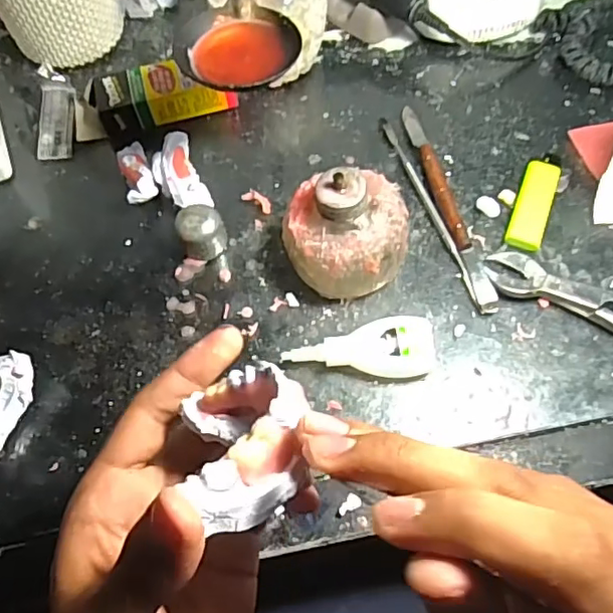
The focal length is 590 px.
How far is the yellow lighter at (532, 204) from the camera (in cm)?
39.8
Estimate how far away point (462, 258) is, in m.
0.402
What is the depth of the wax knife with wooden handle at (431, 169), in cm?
41.3
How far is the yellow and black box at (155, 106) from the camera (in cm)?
44.7
